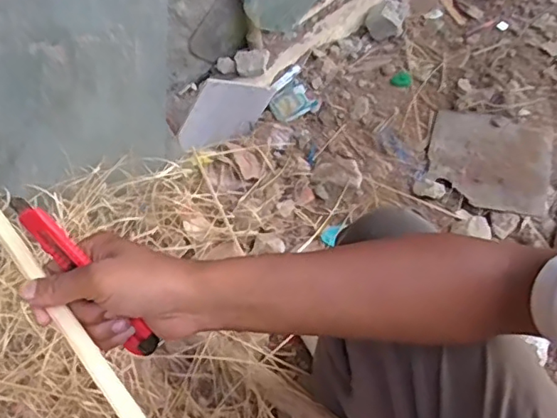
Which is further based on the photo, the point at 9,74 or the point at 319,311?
the point at 9,74

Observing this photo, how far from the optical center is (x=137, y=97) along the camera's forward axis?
3.104ft

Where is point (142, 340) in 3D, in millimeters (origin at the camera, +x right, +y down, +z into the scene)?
(-102, 98, 406)

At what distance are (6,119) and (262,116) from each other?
19.28 inches

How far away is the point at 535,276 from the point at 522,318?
1.25 inches

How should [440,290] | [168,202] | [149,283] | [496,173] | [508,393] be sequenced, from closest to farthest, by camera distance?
[149,283], [440,290], [508,393], [168,202], [496,173]

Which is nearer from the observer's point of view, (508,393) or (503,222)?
(508,393)

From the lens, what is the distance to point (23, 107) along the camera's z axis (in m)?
0.884

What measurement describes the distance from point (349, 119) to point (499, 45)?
36.0 cm

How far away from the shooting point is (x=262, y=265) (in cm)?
39.8

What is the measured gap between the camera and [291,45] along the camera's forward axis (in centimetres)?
122.4

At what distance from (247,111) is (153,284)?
790 millimetres

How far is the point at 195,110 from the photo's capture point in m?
1.016

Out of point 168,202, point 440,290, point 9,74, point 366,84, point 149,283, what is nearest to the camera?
point 149,283

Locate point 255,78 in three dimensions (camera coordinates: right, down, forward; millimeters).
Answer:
(-51, -276, 1174)

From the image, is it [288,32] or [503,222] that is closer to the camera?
[503,222]

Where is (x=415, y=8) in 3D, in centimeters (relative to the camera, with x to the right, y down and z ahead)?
(29.6, -43.7, 124.5)

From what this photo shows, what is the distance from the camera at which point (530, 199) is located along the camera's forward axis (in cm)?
103.5

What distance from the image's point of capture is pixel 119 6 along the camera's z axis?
86.3 cm

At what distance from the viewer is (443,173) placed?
3.595ft

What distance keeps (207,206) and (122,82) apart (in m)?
0.266

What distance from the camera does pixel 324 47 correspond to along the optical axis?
3.965 feet

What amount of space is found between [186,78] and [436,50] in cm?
53.4
